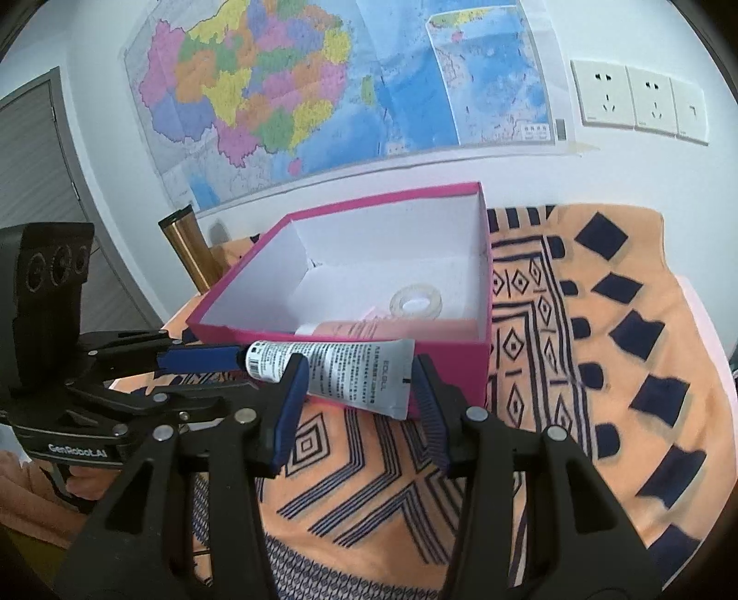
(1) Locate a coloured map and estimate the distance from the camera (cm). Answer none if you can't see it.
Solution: (295, 93), 36.0 cm
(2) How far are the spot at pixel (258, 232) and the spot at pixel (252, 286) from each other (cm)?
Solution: 27.6 cm
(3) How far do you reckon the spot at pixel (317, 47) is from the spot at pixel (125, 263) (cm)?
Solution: 140.4 cm
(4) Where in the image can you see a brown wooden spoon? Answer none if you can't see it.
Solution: none
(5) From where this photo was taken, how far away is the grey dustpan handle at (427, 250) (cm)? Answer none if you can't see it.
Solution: none
